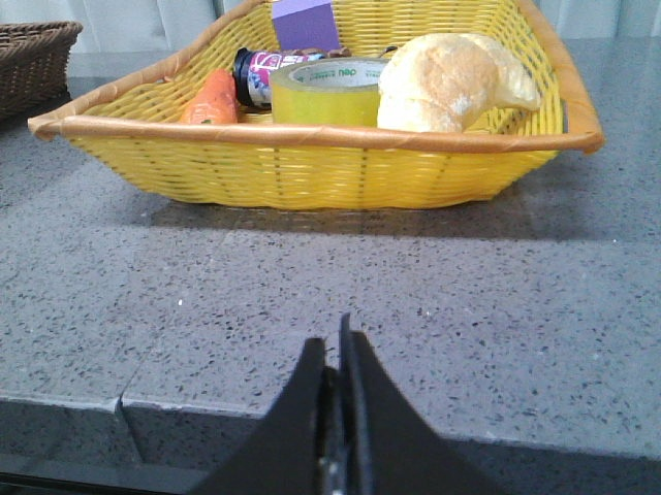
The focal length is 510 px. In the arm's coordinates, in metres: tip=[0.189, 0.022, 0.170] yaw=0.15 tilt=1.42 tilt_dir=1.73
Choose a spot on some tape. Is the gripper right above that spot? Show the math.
Tape: pixel (325, 93)
Spot straight below the gripper: below the image
Offset right in the image ≈ -0.004 m
Offset up in the image ≈ 0.238 m
Image right, in the arm's axes = (cos(yaw), sin(yaw)) = (cos(0.15), sin(0.15)) = (0.989, 0.149)
Image up, in the arm's axes = (-sin(yaw), cos(yaw)) = (-0.149, 0.989)
Move = offset right × image right + offset up × image up = -0.004 × (0.989, 0.149) + 0.238 × (-0.149, 0.989) = (-0.039, 0.235) m
New position = tip + move = (0.189, 0.022) + (-0.039, 0.235) = (0.150, 0.257) m
Distance to move = √((-0.039)² + 0.235²) = 0.238 m
Lined up (within 0.02 m)? 0.238 ≥ 0.02, so no
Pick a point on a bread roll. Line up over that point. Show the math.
Bread roll: pixel (454, 83)
Spot straight below the gripper: below the image
Offset right in the image ≈ 0.067 m
Offset up in the image ≈ 0.198 m
Image right, in the arm's axes = (cos(yaw), sin(yaw)) = (cos(0.15), sin(0.15)) = (0.989, 0.149)
Image up, in the arm's axes = (-sin(yaw), cos(yaw)) = (-0.149, 0.989)
Move = offset right × image right + offset up × image up = 0.067 × (0.989, 0.149) + 0.198 × (-0.149, 0.989) = (0.037, 0.206) m
New position = tip + move = (0.189, 0.022) + (0.037, 0.206) = (0.226, 0.228) m
Distance to move = √(0.037² + 0.206²) = 0.209 m
Lined up before moving (within 0.02 m)? 0.209 ≥ 0.02, so no
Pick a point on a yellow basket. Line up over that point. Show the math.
Yellow basket: pixel (310, 171)
Spot straight below the gripper: below the image
Offset right in the image ≈ -0.015 m
Offset up in the image ≈ 0.174 m
Image right, in the arm's axes = (cos(yaw), sin(yaw)) = (cos(0.15), sin(0.15)) = (0.989, 0.149)
Image up, in the arm's axes = (-sin(yaw), cos(yaw)) = (-0.149, 0.989)
Move = offset right × image right + offset up × image up = -0.015 × (0.989, 0.149) + 0.174 × (-0.149, 0.989) = (-0.041, 0.170) m
New position = tip + move = (0.189, 0.022) + (-0.041, 0.170) = (0.148, 0.192) m
Distance to move = √((-0.041)² + 0.170²) = 0.175 m
Lined up before moving (within 0.02 m)? 0.175 ≥ 0.02, so no
